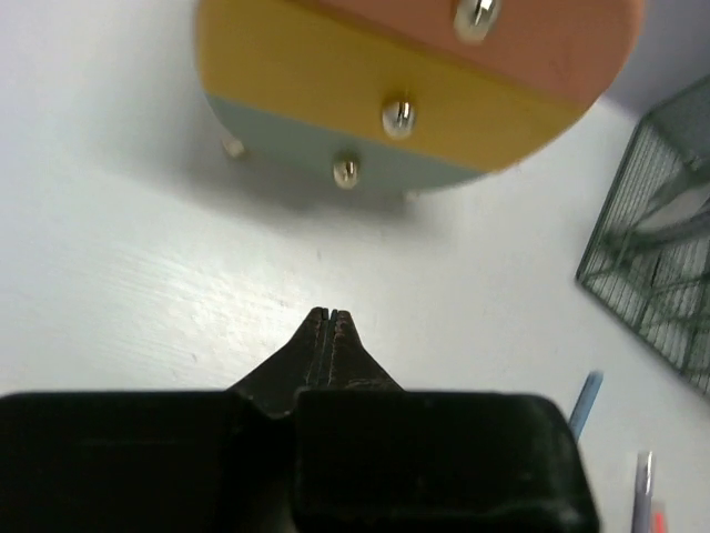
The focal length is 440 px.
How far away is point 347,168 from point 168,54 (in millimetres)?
183

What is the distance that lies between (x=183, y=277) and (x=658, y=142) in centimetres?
62.3

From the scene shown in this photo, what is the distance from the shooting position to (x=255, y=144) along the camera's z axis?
1.033 ft

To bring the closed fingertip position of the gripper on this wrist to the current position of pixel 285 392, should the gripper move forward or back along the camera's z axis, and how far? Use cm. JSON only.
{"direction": "back", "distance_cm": 7.1}

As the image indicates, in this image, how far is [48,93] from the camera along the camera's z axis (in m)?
0.31

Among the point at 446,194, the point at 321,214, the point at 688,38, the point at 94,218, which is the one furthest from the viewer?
the point at 688,38

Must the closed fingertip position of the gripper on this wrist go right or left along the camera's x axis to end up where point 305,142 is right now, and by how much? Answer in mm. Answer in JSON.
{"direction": "left", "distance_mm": 23}

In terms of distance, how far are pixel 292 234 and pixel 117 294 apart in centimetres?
13.5

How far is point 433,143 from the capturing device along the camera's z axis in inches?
11.43

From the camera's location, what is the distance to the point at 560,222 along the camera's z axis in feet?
1.56

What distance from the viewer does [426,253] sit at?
398 millimetres

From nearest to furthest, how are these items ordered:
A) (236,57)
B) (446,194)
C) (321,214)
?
1. (236,57)
2. (321,214)
3. (446,194)

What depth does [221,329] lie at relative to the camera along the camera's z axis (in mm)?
316

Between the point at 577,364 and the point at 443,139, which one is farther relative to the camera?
the point at 577,364

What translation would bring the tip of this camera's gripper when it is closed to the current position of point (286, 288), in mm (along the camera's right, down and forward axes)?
(-41, -3, 192)

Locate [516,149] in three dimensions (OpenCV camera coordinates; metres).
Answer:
(0.115, -0.082, 0.293)

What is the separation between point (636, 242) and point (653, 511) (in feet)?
0.88

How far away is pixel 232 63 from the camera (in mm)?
234

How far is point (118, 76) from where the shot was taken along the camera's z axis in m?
0.33

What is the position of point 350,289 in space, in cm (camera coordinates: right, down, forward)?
(0.3, 1.5, 36.1)

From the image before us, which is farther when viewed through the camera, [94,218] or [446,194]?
[446,194]

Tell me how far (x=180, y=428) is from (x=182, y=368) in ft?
0.95

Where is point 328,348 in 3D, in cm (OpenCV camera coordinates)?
(-0.4, 1.9, 10.5)

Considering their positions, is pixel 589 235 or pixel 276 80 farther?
pixel 589 235

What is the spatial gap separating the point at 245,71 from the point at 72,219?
163 mm

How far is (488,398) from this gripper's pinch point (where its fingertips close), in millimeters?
117

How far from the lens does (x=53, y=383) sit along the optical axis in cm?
27.0
